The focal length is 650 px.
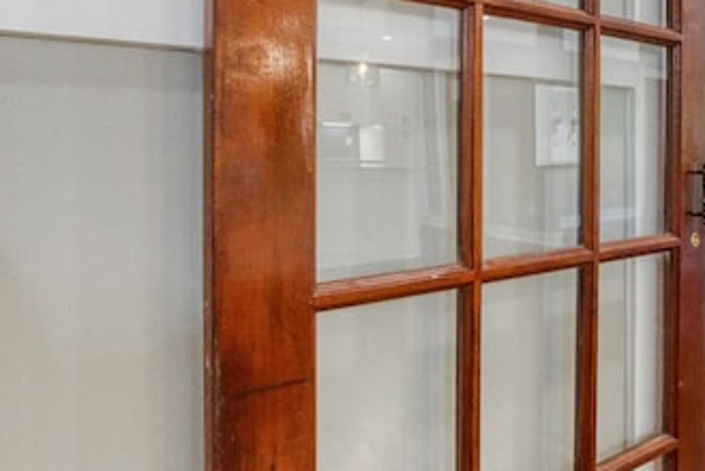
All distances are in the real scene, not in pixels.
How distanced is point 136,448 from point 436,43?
1.87 feet

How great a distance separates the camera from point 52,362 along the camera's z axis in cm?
69

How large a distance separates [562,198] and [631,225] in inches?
7.1

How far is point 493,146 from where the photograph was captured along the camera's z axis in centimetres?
94

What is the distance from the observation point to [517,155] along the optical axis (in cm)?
96

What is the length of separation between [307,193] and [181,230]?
0.13 metres

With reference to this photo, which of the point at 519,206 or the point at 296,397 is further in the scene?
the point at 519,206

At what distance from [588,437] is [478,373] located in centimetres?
26

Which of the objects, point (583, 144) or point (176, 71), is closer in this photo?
point (176, 71)

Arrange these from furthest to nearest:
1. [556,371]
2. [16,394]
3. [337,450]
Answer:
[556,371], [337,450], [16,394]

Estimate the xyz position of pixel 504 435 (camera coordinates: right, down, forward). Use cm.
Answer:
(23, 29, 99)

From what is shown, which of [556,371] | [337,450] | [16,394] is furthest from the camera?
[556,371]

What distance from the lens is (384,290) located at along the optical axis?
798 millimetres

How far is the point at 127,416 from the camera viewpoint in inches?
28.5

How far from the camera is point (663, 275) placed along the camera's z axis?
1.11 m

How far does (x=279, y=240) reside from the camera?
713 mm

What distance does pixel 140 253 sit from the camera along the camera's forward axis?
2.33ft

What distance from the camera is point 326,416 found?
84cm

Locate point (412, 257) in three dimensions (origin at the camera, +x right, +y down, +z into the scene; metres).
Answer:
(0.08, 0.03, 0.86)

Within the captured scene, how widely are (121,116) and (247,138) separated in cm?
12

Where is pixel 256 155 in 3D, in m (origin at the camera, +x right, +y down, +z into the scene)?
(-0.09, -0.08, 0.69)

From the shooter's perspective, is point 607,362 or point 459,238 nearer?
point 459,238

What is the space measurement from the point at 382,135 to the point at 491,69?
0.68ft
